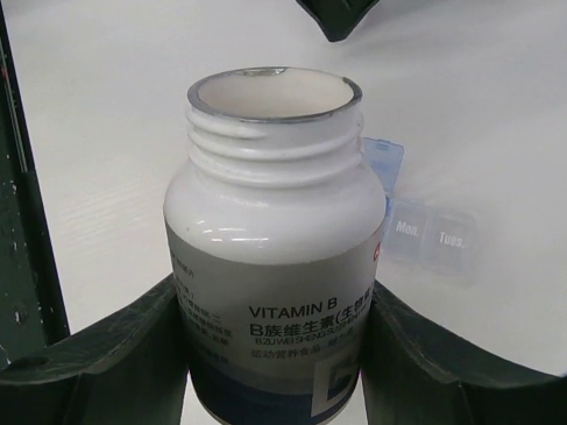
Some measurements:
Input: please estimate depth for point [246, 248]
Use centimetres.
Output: 9 centimetres
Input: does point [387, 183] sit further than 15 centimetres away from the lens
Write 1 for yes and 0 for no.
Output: 1
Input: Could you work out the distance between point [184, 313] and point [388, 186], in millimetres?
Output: 218 millimetres
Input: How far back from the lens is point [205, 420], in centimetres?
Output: 30 centimetres
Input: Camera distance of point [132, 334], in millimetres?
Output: 93 millimetres
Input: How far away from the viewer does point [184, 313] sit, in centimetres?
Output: 11 centimetres
